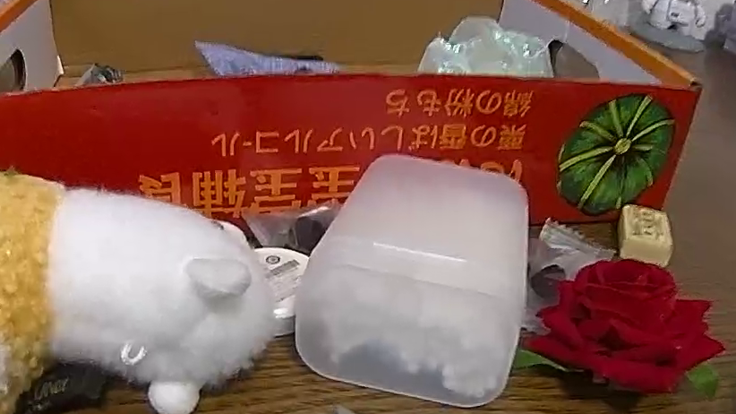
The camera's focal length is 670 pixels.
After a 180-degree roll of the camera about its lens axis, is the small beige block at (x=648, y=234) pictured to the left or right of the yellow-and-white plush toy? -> left
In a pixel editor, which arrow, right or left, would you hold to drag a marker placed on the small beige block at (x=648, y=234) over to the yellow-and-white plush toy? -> left
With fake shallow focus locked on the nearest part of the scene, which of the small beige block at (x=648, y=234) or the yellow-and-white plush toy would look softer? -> the small beige block
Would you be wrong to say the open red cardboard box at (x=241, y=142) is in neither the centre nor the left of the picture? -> yes
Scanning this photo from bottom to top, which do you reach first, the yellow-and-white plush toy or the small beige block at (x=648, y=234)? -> the yellow-and-white plush toy
